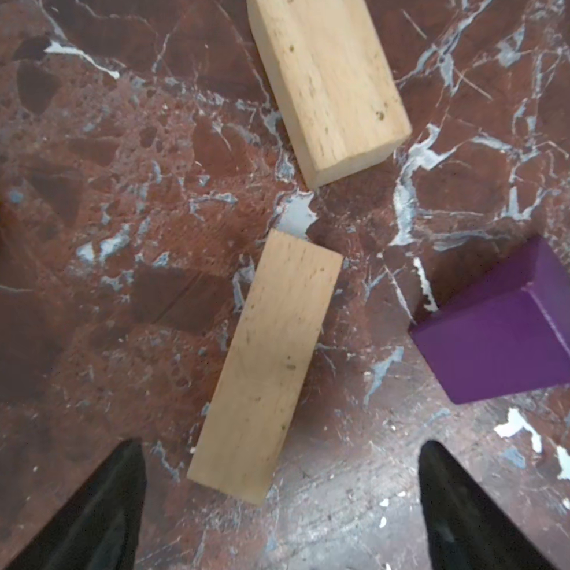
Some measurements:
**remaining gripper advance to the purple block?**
about 2.9 centimeters

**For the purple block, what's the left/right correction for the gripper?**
right by 6.6 centimeters

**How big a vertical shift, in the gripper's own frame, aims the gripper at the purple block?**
up by 1.6 centimeters

